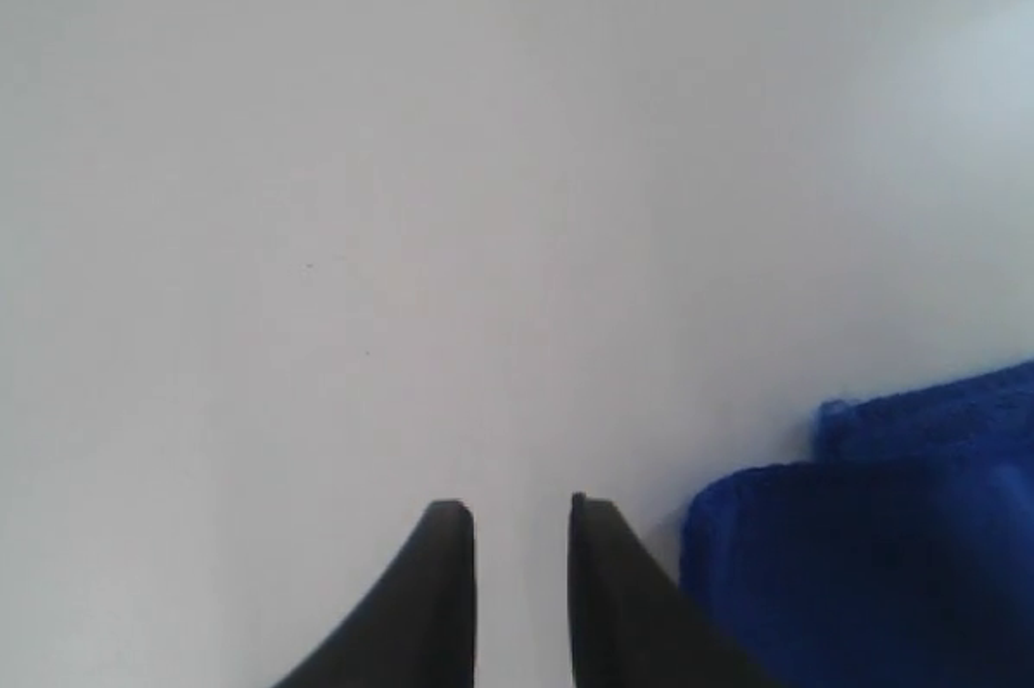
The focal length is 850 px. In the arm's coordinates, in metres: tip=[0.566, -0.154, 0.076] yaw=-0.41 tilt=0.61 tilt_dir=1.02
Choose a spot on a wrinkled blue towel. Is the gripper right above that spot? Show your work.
Wrinkled blue towel: pixel (886, 571)
Where the gripper would land: (488, 557)
Gap right in the picture ≈ 0.079 m
Gap up in the picture ≈ -0.002 m
Picture right, in the arm's axes = (cos(yaw), sin(yaw)) = (cos(-0.41), sin(-0.41)) = (0.917, -0.399)
Picture up, in the arm's axes = (-sin(yaw), cos(yaw)) = (0.399, 0.917)
Move = gap right × picture right + gap up × picture up = 0.079 × (0.917, -0.399) + (-0.002) × (0.399, 0.917) = (0.072, -0.033) m
New position = tip + move = (0.566, -0.154) + (0.072, -0.033) = (0.638, -0.187) m
Distance to move = √(0.072² + (-0.033)²) = 0.079 m
Lined up (within 0.02 m)? 0.079 ≥ 0.02, so no
